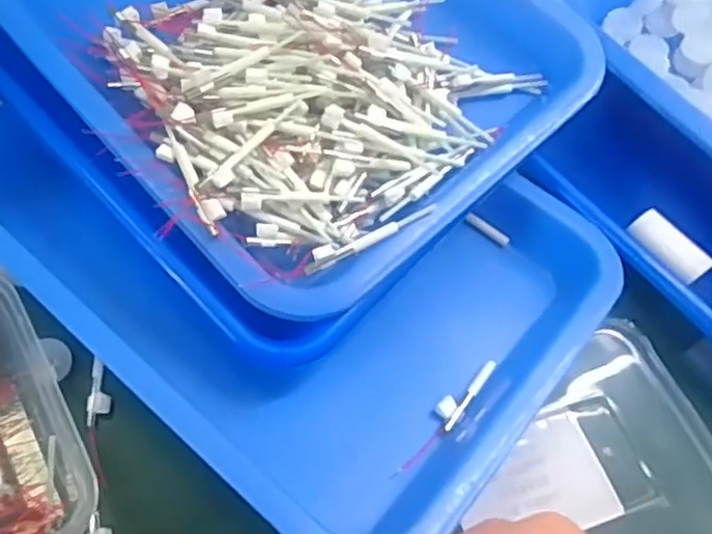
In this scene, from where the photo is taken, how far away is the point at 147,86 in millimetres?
314

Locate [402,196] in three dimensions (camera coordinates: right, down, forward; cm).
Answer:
(1.9, -3.3, 32.7)

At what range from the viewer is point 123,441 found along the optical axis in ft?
1.04

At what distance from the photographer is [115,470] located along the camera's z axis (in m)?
0.31

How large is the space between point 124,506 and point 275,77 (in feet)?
0.67

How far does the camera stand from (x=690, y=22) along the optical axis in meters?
0.43

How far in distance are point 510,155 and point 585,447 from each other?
138 mm

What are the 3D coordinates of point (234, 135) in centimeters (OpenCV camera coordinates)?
(-5.6, -6.0, 31.1)

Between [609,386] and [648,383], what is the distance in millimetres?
20

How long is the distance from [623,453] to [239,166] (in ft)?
0.71

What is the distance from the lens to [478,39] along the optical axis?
1.303ft

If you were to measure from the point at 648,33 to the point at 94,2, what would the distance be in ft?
1.04

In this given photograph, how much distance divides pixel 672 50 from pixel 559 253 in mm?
151

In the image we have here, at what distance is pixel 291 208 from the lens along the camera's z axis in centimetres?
30.8

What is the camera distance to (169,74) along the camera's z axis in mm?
309

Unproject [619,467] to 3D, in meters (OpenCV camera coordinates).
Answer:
(0.114, 0.089, 0.344)

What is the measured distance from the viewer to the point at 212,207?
0.29 m

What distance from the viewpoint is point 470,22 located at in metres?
0.40
